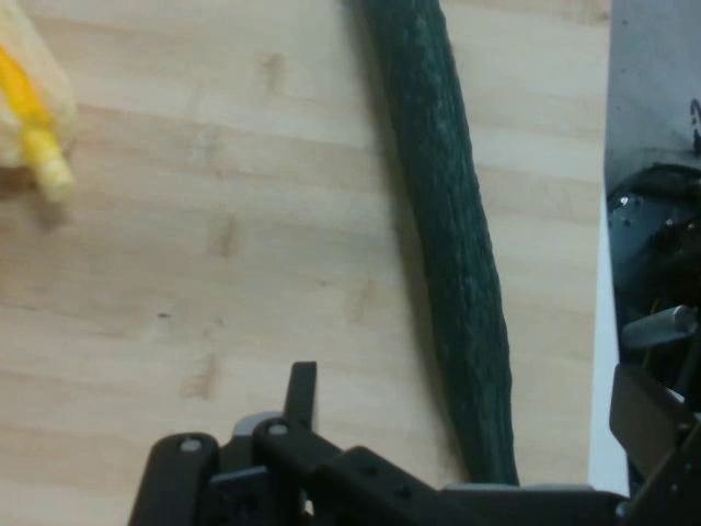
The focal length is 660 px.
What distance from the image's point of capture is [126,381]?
0.32m

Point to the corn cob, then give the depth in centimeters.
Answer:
[31,121], 30.6 centimeters

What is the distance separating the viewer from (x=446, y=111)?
1.061 feet

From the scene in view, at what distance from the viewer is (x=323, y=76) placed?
1.189 feet

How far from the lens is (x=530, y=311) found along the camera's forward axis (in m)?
0.34

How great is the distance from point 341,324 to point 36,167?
0.16m

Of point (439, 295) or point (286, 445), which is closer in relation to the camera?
point (286, 445)

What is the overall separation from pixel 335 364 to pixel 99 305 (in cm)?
12.0

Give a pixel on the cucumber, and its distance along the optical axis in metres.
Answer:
[456, 251], 0.307 metres

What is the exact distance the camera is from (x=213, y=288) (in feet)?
1.09

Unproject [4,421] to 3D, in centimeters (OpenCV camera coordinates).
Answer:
(-16.2, 7.5, 31.3)

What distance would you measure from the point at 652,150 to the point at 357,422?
3.243 feet

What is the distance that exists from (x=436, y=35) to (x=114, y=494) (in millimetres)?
271

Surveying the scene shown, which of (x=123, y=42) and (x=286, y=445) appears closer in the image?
(x=286, y=445)

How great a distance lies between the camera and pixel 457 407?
30.8 cm

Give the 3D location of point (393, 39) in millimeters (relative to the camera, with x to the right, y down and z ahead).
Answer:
(22, -114, 341)

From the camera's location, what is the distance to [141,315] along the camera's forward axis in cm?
32.7

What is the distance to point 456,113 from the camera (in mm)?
325
